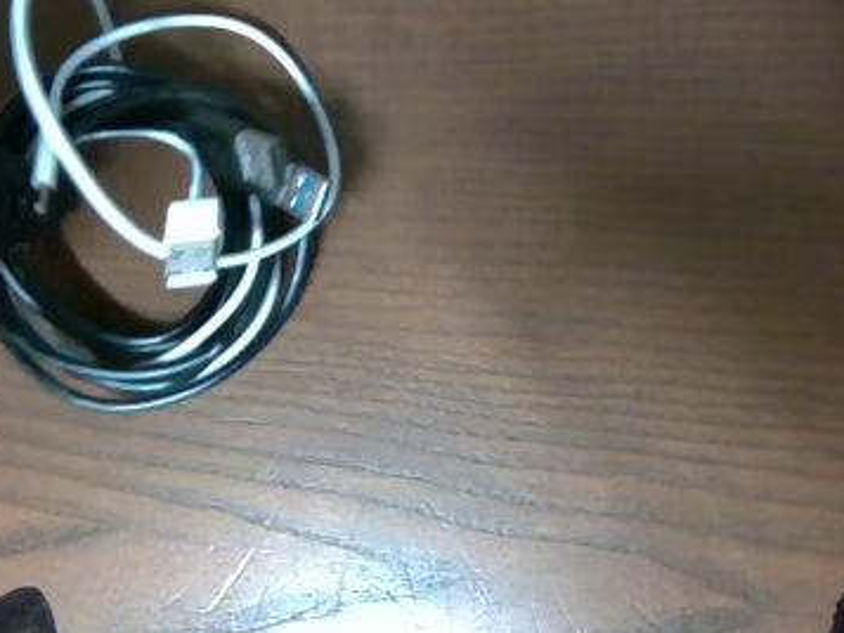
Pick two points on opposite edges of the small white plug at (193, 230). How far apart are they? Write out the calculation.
Real size ≈ 2.5 cm
Edges: (193, 199), (193, 286)
Size in the image = 286 - 199 = 87 px
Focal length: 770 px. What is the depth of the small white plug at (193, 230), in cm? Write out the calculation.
Distance = focal length * real size / size in the image = 770 * 2.5 / 87 = 22.1 cm
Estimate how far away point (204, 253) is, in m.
0.21
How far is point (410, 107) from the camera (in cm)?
22.5
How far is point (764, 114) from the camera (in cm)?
20.8
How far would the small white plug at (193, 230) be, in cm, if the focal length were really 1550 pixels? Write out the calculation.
Distance = focal length * real size / size in the image = 1550 * 2.5 / 87 = 44.5 cm
